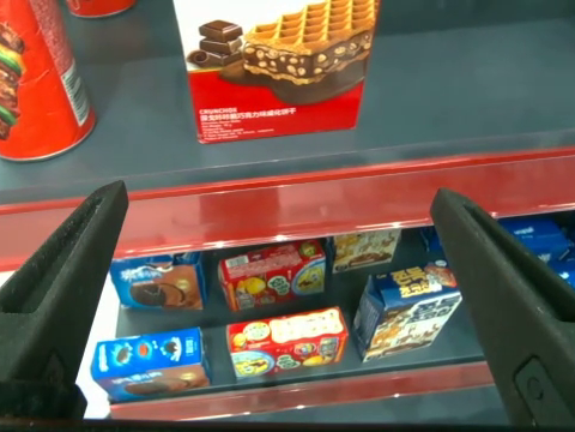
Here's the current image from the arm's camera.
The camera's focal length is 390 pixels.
> distance camera the orange box seen at (278, 343)
(A) 46 cm
(B) 83 cm
A
> At what distance from the camera does the wafer box seen at (278, 53) appear?
(A) 12 cm
(B) 30 cm
(C) 19 cm
C
> What's the real length of the orange box seen at (278, 343), longest dimension?
(A) 7 cm
(B) 28 cm
(C) 14 cm
(D) 4 cm
C
